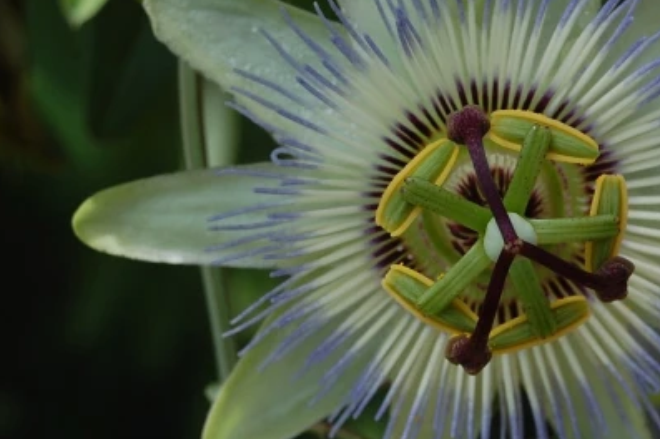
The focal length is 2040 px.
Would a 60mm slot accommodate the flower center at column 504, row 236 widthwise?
yes

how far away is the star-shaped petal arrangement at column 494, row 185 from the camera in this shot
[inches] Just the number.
8.2

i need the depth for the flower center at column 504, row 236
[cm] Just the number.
20.4

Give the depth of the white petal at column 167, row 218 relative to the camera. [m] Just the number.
0.208

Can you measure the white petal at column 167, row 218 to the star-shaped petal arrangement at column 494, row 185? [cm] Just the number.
3.4

